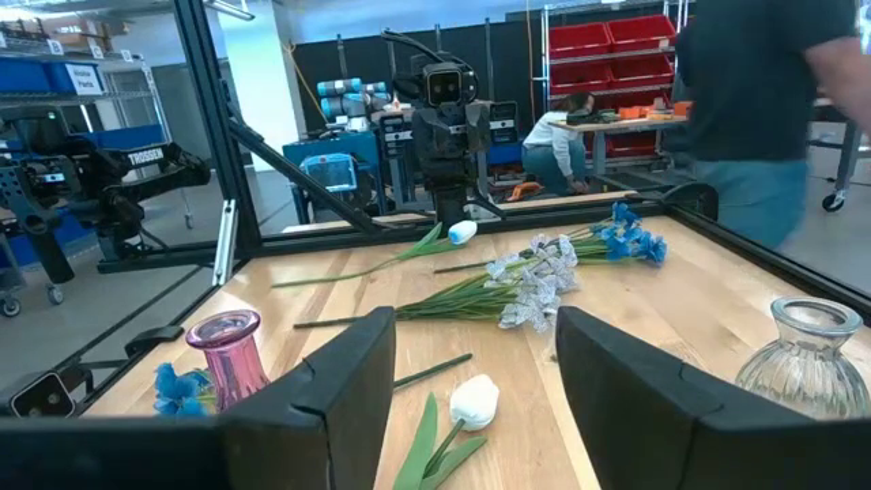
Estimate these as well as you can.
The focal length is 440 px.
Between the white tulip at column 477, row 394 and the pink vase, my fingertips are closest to the pink vase.
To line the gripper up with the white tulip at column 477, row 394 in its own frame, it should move 19 mm right and 163 mm down.
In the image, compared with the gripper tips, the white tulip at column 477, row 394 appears lower.
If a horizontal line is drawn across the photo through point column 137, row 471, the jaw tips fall above it.
